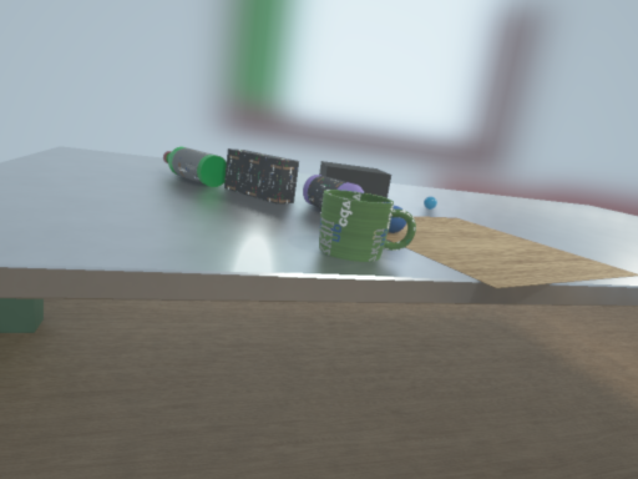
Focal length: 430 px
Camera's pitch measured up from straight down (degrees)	76°
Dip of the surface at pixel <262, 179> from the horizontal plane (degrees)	90°
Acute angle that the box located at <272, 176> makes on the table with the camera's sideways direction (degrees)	41°
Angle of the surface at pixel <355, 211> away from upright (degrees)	0°
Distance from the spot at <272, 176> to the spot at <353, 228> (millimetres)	345 mm
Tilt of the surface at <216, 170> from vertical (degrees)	0°
